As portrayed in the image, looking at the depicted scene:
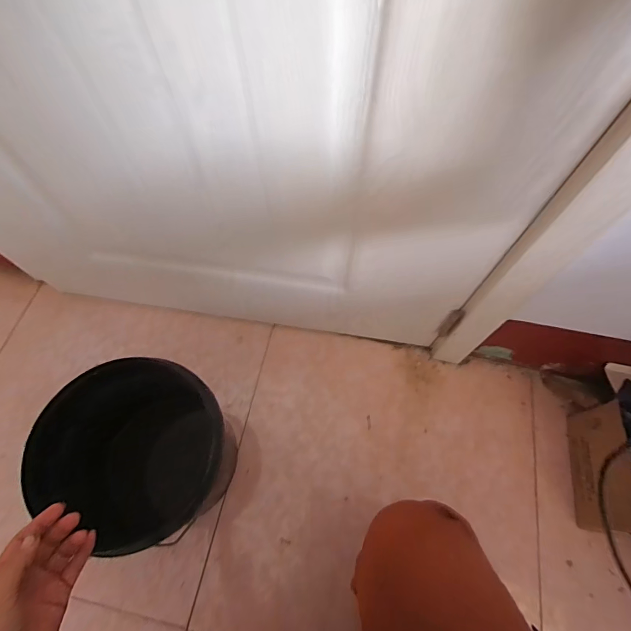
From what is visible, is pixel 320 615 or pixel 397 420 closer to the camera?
pixel 320 615

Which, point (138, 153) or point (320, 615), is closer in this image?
point (138, 153)

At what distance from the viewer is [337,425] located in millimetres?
781

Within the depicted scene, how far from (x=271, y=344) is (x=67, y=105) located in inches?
21.53

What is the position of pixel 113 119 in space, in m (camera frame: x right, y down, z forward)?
(-0.229, -0.221, 0.422)

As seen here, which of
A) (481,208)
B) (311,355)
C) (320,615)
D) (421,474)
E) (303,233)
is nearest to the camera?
(481,208)

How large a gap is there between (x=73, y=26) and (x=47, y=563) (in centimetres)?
49.7

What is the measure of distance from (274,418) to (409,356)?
13.04 inches

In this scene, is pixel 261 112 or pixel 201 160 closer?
pixel 261 112

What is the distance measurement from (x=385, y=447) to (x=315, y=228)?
482 mm

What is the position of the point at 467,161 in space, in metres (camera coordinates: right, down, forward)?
(0.158, -0.160, 0.385)

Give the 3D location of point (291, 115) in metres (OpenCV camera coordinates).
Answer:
(-0.025, -0.204, 0.379)

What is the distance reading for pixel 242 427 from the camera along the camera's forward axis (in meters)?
0.774

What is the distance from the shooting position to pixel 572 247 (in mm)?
448

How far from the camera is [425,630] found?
40.7 centimetres

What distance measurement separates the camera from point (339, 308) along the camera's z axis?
0.730m

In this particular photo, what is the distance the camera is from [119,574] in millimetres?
649

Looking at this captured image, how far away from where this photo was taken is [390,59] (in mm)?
314

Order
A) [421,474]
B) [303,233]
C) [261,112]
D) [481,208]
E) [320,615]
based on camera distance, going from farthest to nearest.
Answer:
[421,474] > [320,615] > [303,233] > [481,208] > [261,112]

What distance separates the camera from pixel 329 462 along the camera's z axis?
74.6cm

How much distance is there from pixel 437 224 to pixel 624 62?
22.1 centimetres

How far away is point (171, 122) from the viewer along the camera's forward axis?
16.09 inches

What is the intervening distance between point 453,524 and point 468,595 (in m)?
0.070
